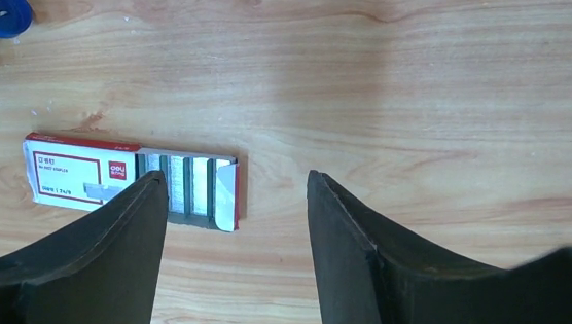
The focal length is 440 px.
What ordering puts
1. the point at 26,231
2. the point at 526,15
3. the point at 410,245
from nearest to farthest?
1. the point at 410,245
2. the point at 526,15
3. the point at 26,231

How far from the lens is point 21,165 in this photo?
9.82 inches

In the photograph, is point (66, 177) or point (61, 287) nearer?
point (61, 287)

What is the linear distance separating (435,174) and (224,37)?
0.382 ft

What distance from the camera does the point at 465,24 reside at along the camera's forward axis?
18.6 centimetres

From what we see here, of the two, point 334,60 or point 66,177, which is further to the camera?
point 66,177

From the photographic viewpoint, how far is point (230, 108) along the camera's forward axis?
216 millimetres

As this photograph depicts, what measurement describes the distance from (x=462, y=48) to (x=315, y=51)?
0.200ft

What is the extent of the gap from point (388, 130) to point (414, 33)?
0.145 feet

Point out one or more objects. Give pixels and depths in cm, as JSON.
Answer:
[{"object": "red-and-white staple box", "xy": [77, 174], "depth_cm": 23.1}]

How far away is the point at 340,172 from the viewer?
0.219 metres

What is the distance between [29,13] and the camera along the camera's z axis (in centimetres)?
20.9

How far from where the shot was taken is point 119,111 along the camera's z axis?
22.6cm

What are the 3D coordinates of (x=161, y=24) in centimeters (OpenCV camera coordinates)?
(-6.1, -6.7, 20.5)

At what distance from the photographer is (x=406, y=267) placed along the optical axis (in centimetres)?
7.2

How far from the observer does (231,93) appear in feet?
0.698

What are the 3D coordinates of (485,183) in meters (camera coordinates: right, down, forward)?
(0.089, 0.009, 0.210)
